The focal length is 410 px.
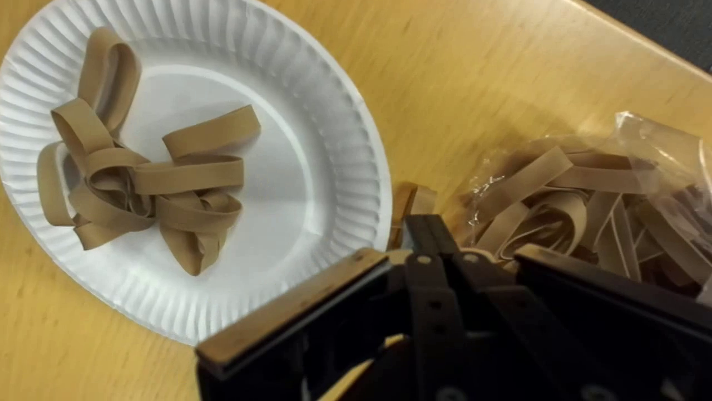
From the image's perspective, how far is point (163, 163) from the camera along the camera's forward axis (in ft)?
0.71

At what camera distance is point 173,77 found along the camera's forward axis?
0.22 metres

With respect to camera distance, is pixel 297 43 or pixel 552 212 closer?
pixel 297 43

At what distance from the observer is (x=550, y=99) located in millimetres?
230

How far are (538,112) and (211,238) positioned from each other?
0.20 m

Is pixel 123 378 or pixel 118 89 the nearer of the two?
pixel 118 89

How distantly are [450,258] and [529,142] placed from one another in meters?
0.14

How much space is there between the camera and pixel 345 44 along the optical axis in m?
0.22

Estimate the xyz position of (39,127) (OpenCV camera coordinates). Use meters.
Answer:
(-0.177, -0.041, 0.228)

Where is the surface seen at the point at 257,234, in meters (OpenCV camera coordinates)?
(-0.062, 0.020, 0.256)

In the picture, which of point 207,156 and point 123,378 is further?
point 123,378

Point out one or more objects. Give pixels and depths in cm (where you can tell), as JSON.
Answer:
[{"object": "loose rubber band", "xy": [421, 201]}, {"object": "white paper plate", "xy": [356, 167], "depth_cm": 22.2}]

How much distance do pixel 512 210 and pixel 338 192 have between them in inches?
3.86

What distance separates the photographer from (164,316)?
0.27 meters

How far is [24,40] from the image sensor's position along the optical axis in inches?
7.97

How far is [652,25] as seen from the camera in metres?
1.00

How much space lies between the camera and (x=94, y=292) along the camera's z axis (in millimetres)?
272

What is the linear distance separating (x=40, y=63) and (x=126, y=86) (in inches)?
1.78
